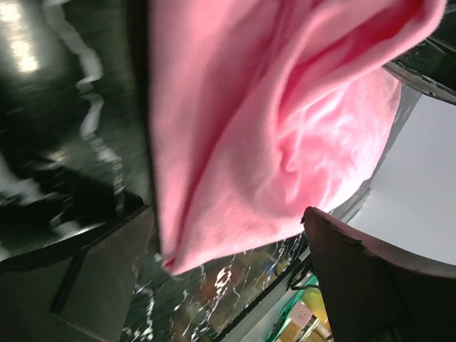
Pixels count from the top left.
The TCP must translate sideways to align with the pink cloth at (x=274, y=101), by 0.8 in right.
